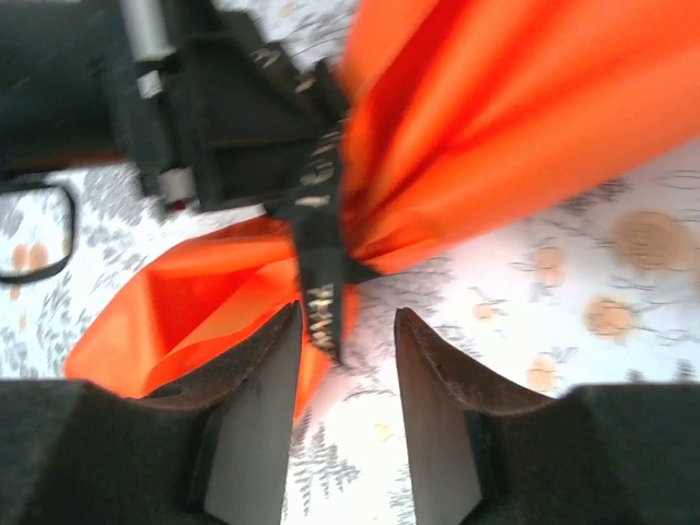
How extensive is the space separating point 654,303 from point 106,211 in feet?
1.403

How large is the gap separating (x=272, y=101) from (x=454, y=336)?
0.496 ft

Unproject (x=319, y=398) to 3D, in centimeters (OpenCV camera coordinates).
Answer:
(-2.1, 8.8, 27.3)

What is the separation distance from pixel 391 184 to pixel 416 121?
2.9 cm

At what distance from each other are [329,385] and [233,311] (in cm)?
8.6

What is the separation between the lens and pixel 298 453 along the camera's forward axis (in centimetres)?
27.7

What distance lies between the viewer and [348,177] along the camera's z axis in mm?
189

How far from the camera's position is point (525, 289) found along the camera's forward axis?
0.220m

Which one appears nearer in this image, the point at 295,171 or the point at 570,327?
the point at 295,171

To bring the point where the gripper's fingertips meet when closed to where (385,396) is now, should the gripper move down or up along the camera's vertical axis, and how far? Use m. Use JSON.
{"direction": "down", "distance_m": 0.060}

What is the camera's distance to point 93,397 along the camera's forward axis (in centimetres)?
3.6

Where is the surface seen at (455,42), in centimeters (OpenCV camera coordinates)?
(3.8, -8.1, 15.8)

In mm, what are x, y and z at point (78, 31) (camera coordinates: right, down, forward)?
(-85, -72, 133)

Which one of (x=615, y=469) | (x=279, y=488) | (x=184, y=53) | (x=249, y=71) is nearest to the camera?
(x=615, y=469)

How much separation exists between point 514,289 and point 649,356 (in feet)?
0.213

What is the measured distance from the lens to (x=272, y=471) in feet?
0.315

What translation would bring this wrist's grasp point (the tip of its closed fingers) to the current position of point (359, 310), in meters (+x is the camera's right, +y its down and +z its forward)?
(0.006, 0.011, 0.115)

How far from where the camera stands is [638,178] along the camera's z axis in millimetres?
200

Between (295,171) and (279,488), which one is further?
(295,171)

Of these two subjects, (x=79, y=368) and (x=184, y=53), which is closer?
(x=184, y=53)

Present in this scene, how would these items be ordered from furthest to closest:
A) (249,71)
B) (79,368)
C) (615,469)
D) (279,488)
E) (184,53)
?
1. (79,368)
2. (249,71)
3. (184,53)
4. (279,488)
5. (615,469)

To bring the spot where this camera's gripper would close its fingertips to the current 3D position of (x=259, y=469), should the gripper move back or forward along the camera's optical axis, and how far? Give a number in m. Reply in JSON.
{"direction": "back", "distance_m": 0.067}

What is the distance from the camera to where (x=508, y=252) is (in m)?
0.226

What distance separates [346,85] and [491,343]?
0.149 metres

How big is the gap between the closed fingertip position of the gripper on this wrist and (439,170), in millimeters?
73

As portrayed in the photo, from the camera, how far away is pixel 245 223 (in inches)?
8.97

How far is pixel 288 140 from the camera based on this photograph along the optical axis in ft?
0.584
